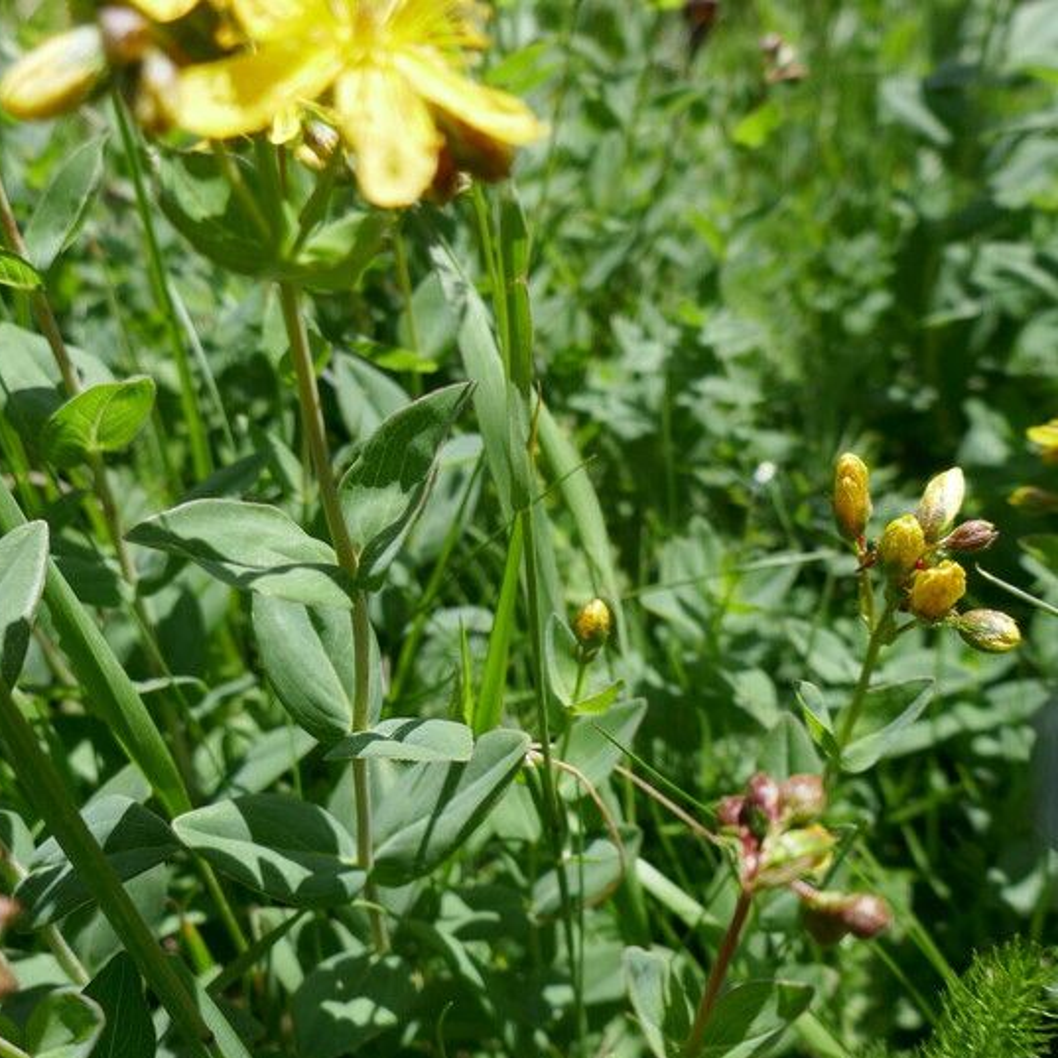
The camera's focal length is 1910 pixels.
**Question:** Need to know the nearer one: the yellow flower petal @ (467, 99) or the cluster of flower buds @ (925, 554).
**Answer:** yellow flower petal

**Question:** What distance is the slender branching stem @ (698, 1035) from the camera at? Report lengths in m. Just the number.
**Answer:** 0.213

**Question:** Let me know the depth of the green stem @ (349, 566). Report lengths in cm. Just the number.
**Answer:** 22.5

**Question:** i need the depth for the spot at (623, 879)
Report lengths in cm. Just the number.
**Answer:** 26.5

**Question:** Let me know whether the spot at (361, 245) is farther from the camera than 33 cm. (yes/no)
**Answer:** No

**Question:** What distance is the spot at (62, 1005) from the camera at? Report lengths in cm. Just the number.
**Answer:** 21.6

